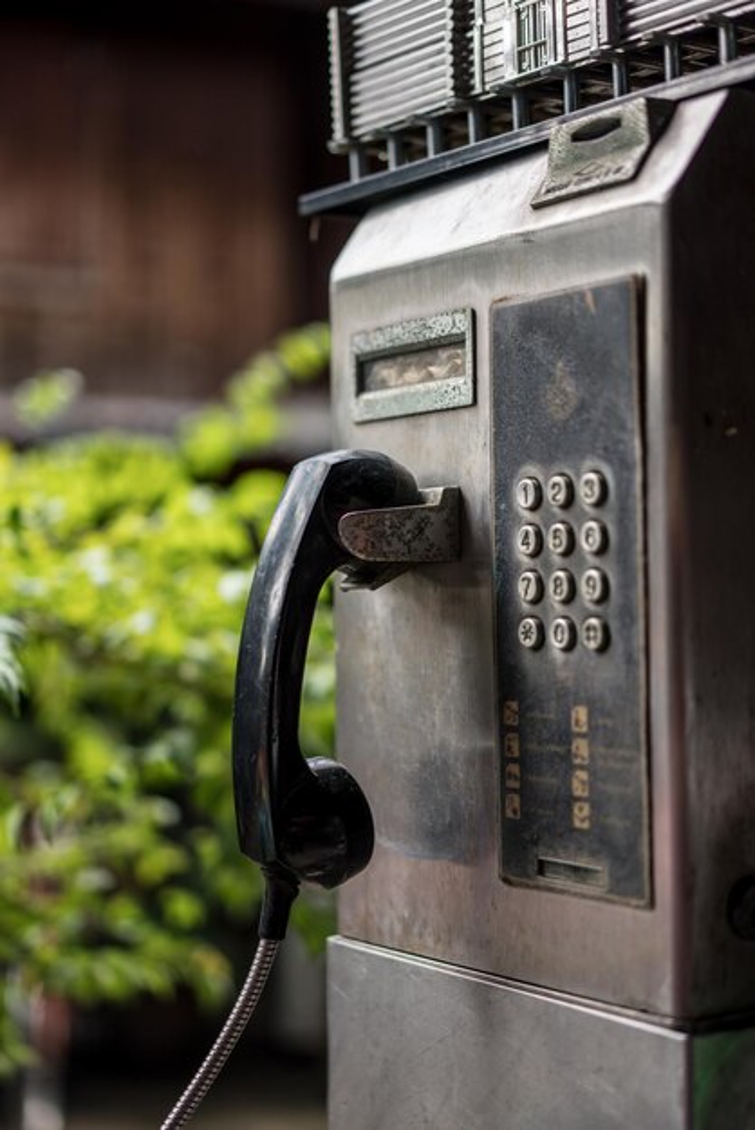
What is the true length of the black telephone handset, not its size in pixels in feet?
approx. 0.8 feet

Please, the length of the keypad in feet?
approx. 0.3 feet

